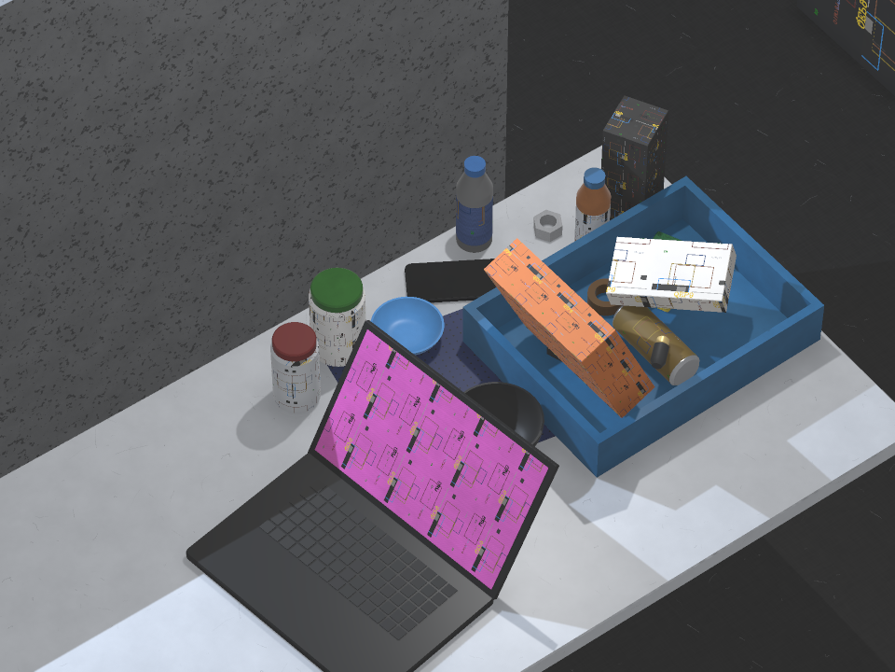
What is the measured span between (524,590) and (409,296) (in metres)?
0.523

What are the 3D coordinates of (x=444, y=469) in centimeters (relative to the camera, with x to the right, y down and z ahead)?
(-0.4, 17.7, 500.7)

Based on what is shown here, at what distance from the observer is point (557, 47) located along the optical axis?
6637 millimetres

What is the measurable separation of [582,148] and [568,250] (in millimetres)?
1218

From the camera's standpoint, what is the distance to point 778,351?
205.73 inches

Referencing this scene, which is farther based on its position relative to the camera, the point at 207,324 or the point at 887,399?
the point at 207,324

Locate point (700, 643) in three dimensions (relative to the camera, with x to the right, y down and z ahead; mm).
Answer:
(391, 475, 5836)

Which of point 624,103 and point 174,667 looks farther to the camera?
point 624,103

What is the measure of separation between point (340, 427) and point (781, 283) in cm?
66.2

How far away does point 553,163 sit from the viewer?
254.46 inches

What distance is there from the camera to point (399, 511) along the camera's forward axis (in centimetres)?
506.1

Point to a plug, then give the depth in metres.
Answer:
(660, 352), 5.174 metres

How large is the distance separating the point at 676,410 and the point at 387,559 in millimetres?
455

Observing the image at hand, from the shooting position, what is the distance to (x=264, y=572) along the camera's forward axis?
16.452ft

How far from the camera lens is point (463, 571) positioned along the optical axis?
16.438 ft

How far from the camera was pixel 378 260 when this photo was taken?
5898 millimetres

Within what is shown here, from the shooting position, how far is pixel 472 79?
5.732 m

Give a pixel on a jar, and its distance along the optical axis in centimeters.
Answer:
(296, 367), 511.4 centimeters

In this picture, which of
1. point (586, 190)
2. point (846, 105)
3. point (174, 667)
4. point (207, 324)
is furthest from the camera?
point (846, 105)
